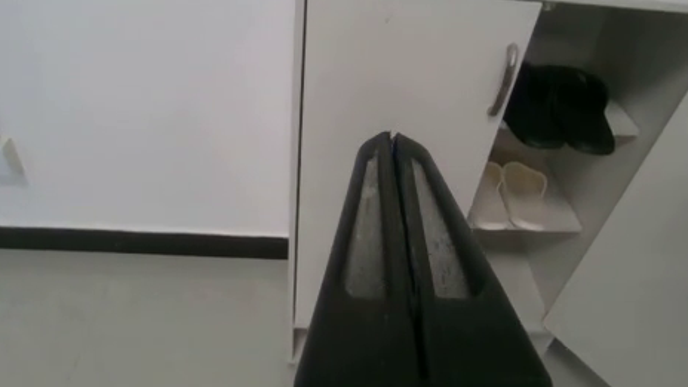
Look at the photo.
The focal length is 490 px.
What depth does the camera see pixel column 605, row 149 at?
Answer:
About 651 mm from the camera.
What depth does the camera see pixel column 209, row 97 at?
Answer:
About 869 mm from the camera.
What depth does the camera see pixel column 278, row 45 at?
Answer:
About 807 mm from the camera.
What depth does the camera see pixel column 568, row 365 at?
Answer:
About 1058 mm from the camera.
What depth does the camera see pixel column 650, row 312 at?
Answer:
About 746 mm from the camera.
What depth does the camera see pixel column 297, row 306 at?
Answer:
About 810 mm from the camera.
